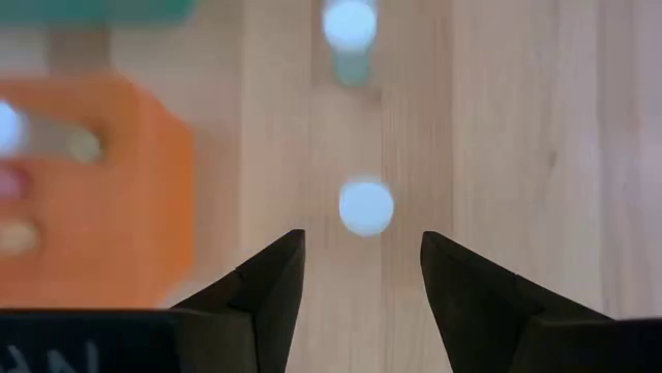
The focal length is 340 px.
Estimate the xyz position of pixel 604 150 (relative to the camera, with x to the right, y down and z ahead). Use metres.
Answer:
(0.170, -0.024, 0.208)

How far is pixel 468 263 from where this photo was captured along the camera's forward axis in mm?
77

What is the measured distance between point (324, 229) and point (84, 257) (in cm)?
16.5

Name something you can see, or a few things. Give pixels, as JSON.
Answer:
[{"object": "small white-capped medicine bottle", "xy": [365, 207]}]

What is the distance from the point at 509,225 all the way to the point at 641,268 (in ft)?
0.28

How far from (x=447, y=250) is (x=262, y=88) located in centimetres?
17.5

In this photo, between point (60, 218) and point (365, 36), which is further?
point (60, 218)

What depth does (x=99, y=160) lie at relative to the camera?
225 millimetres

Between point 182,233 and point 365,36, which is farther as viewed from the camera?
point 182,233

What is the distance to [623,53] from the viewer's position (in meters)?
0.21

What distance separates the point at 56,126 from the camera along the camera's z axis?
7.65 inches

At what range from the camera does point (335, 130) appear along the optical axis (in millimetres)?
217

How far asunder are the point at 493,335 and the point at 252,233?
177 millimetres

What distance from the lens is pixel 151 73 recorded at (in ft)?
0.73

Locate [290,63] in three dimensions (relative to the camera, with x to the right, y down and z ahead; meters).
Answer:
(-0.029, -0.082, 0.219)

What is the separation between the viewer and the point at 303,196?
0.716 ft

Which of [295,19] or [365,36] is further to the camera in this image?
[295,19]

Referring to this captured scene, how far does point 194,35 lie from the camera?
0.729 ft
